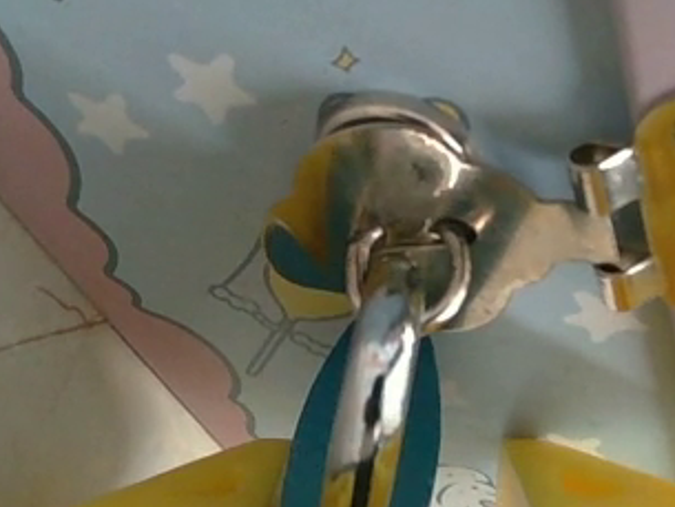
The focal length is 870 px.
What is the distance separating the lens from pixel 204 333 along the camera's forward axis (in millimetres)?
92

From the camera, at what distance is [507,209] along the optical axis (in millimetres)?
60

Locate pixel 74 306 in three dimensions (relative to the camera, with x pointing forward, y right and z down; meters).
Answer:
(0.094, -0.027, 0.005)

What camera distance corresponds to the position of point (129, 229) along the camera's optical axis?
80mm

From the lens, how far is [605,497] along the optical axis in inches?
3.00

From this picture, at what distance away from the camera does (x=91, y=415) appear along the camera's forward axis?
96 mm

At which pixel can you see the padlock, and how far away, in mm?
(355, 485), 69 mm

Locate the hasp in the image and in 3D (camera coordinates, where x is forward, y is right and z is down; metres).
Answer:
(521, 220), at (0.061, 0.013, -0.002)

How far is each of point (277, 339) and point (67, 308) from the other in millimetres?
23

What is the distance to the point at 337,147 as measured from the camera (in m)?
0.060

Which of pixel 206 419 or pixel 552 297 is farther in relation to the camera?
pixel 206 419

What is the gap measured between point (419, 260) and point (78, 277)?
4.2 cm

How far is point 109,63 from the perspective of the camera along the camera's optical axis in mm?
63

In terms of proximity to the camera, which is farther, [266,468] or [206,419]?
[206,419]

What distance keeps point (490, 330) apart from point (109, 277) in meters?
0.038

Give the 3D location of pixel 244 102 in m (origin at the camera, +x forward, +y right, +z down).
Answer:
(0.061, -0.006, -0.011)

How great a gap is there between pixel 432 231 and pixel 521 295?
1.1cm

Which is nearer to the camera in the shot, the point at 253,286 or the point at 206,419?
the point at 253,286

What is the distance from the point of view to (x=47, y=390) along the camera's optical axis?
0.090 m
